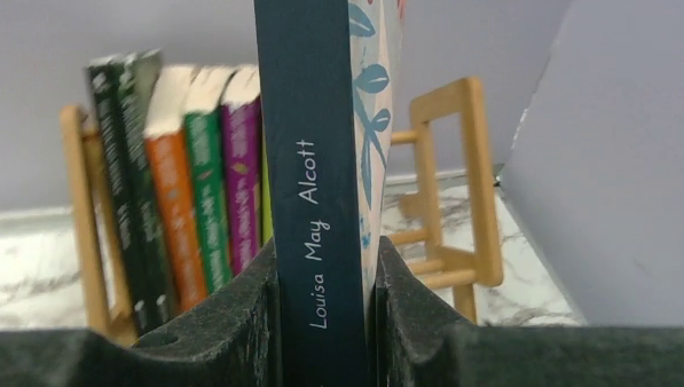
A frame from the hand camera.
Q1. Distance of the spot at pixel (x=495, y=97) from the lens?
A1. 67.5 cm

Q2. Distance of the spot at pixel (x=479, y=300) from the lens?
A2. 58.2 cm

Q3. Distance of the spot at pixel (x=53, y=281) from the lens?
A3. 54.4 cm

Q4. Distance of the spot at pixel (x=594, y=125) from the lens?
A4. 58.1 cm

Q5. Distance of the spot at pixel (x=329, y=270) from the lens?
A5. 9.8 cm

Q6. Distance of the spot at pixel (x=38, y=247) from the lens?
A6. 57.2 cm

